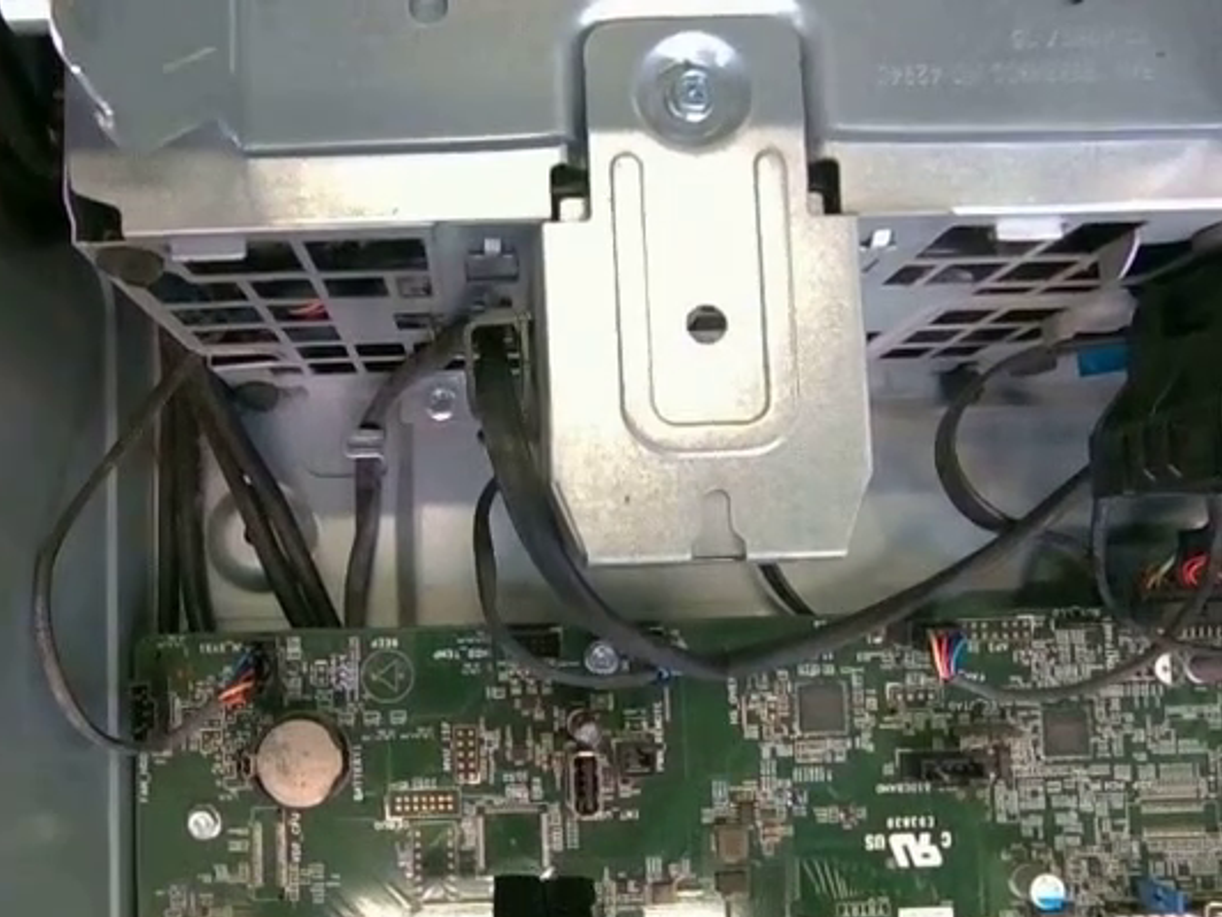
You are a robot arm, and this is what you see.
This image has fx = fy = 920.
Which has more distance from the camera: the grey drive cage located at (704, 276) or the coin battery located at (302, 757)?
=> the coin battery
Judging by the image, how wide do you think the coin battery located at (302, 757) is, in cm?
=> 2.0 cm
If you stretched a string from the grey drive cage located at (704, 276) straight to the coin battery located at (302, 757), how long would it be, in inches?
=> 5.3 in
